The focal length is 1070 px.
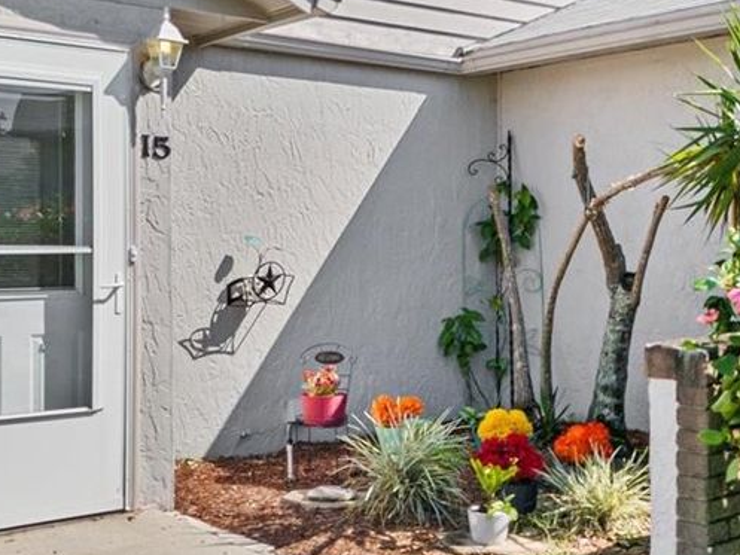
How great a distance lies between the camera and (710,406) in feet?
12.7

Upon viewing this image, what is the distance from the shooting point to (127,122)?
5435mm

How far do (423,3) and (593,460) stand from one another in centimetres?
402

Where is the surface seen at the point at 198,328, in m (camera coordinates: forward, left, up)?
(7.02, 1.13, -0.33)

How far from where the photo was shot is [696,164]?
5.33 meters

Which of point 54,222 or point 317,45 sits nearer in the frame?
point 54,222

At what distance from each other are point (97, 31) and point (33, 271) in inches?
48.9

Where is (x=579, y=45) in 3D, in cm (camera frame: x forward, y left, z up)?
(739, -144, 160)

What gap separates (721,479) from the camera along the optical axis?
156 inches

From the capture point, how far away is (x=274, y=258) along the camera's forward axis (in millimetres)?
7365

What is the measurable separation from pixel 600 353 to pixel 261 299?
7.71 feet

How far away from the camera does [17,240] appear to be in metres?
5.13

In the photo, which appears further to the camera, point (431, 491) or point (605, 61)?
point (605, 61)

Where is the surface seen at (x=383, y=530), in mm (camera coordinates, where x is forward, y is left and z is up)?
(5375, -64, -1257)

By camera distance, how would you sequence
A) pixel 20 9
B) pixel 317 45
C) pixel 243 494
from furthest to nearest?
pixel 317 45
pixel 243 494
pixel 20 9

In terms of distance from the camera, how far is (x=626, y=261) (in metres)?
7.59

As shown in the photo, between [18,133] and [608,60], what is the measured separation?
4.32 metres

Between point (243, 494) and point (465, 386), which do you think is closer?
point (243, 494)

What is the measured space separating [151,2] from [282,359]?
9.21 ft

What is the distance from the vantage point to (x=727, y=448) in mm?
3974

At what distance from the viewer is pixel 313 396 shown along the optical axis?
6.25 meters

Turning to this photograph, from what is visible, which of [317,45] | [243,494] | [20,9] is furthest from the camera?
[317,45]

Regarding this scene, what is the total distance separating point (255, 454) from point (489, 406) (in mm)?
2058
